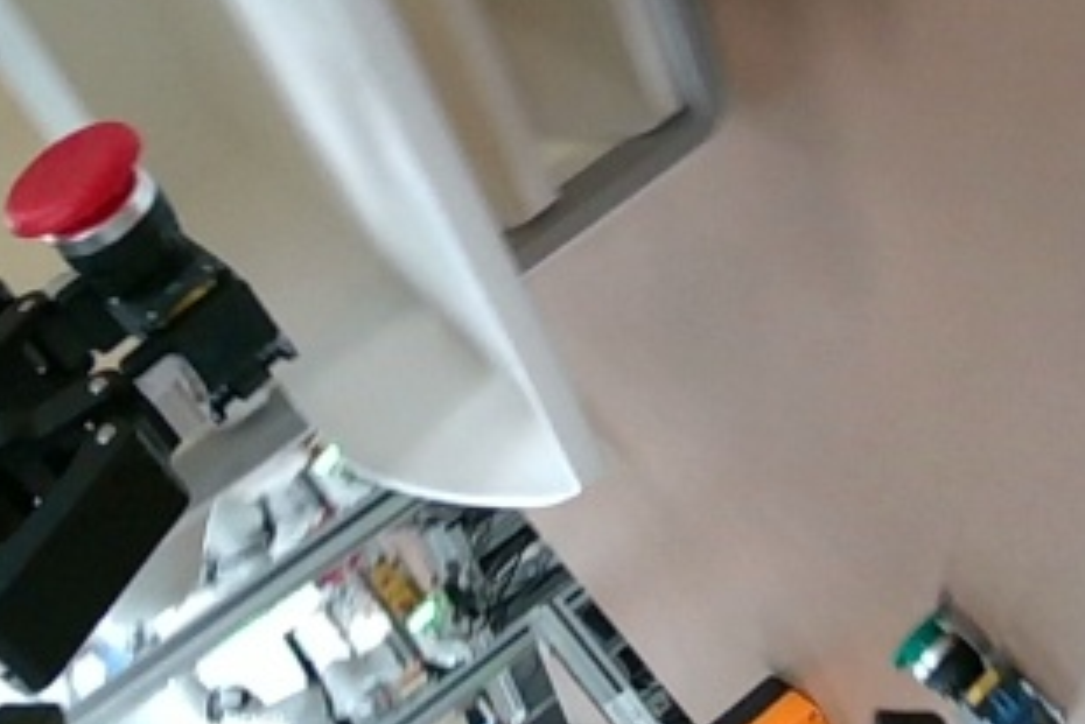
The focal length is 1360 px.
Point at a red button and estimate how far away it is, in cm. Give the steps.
Pixel: (78, 183)
Endpoints: (7, 223), (138, 148)
Span in pixels = sqrt((138 - 7)**2 + (223 - 148)**2) = 151 px
Actual span ~ 4.1 cm
Distance from the camera = focal length * actual span / span in pixels = 1360 * 4.1 / 151 = 36.9 cm
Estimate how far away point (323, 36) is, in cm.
36.3
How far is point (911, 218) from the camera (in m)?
0.47
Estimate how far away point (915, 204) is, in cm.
46.6
